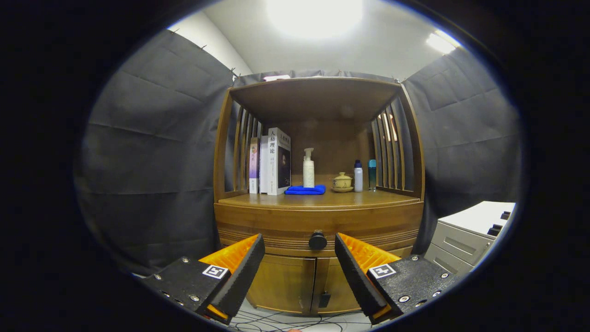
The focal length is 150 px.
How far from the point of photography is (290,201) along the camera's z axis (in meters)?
0.386

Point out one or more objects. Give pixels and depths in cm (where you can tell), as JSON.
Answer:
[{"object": "closed drawer", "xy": [368, 226], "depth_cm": 28.4}, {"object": "drawer knob", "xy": [317, 240], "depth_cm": 27.0}, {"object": "bright lamp", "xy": [313, 16]}, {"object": "countertop", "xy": [318, 199]}, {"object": "white ceiling", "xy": [387, 41]}]

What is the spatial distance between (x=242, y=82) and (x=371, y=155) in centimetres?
156.4

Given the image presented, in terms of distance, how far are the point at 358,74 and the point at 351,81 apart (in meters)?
1.521

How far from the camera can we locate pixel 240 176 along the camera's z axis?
1.605 ft

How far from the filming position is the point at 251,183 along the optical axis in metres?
0.527

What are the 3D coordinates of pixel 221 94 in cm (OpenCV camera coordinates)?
(-69.6, -80.9, 107.5)

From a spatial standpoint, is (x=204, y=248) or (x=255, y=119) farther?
(x=204, y=248)

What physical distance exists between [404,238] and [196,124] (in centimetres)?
127.7

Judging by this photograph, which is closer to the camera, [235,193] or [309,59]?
[235,193]

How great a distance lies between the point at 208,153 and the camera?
94.1 centimetres

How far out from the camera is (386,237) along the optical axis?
27.6 cm

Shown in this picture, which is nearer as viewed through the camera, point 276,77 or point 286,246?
point 286,246

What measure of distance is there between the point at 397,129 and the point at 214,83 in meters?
1.413

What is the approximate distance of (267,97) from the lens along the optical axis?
435 mm

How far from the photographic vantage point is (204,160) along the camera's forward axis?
0.908 m

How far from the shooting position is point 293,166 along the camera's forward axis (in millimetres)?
693

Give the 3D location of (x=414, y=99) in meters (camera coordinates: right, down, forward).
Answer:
(1.085, -0.771, 0.917)
